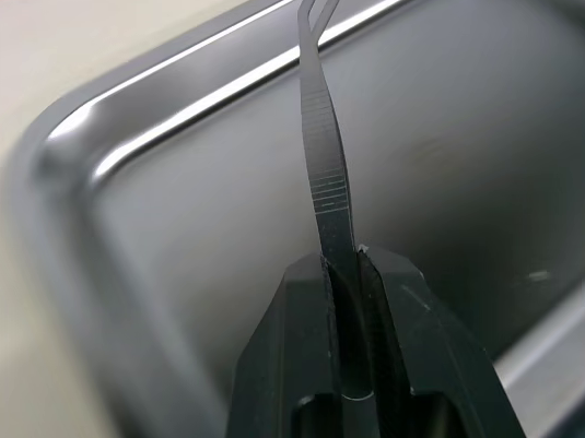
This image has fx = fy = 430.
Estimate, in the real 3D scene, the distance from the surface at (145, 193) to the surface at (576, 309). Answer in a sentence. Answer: The distance is about 15.8cm.
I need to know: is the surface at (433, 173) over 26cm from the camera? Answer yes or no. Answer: no
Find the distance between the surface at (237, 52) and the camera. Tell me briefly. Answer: 19.2cm, roughly.
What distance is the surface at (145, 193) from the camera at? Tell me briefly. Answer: About 17.0cm.
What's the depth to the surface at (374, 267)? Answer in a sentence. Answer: The surface at (374, 267) sits about 8.0cm away.
